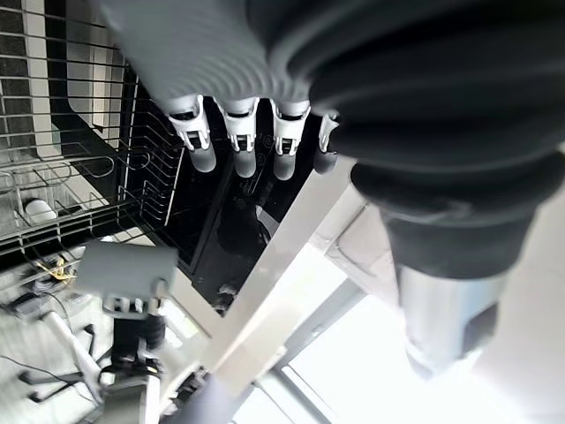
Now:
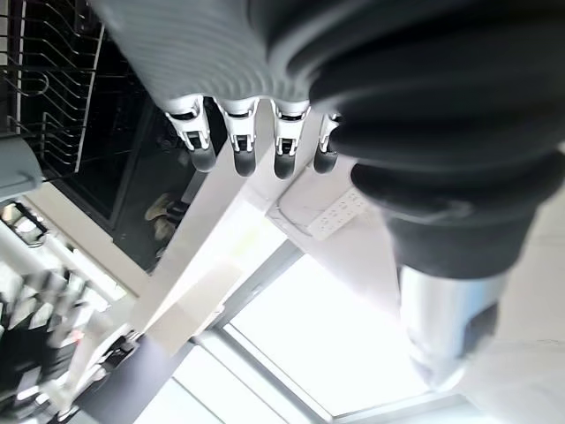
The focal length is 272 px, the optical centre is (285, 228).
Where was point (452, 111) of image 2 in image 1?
on the gripper
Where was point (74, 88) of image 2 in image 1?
[168, 161]
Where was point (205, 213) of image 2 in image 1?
[273, 262]
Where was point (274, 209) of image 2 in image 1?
[333, 249]
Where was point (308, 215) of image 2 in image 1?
[371, 254]
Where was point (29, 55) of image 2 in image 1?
[136, 138]
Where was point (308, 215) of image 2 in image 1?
[371, 255]
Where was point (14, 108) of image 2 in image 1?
[123, 179]
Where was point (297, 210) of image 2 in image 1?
[358, 251]
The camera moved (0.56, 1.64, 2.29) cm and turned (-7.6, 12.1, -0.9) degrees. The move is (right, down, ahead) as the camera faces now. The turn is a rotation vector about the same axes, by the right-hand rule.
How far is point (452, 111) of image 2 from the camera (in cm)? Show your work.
In image 1: it moves with the camera, so can't triangulate
Estimated depth: about 4.9 cm
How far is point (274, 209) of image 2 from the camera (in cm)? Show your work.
In image 1: (333, 249)
Lens distortion: small
Without the rotation = (333, 249) rotated by (7.6, -12.1, 0.9) degrees = (275, 213)
Disparity in y = 213 - 209 = 4 px, too small to triangulate
Estimated depth: about 94.4 cm
